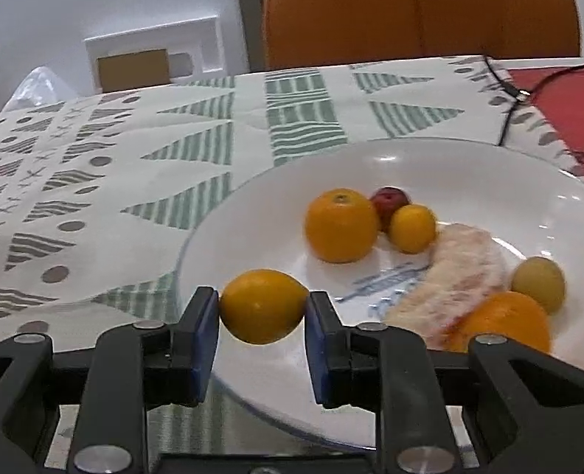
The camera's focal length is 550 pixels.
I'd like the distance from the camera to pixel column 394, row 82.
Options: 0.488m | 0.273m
0.488m

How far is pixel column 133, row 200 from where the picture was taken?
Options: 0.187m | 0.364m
0.364m

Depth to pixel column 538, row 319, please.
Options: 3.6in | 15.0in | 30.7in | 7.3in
7.3in

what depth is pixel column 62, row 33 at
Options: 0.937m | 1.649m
1.649m

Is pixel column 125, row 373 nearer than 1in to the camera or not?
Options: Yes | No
No

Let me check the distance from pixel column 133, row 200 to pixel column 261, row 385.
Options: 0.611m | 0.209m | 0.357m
0.209m

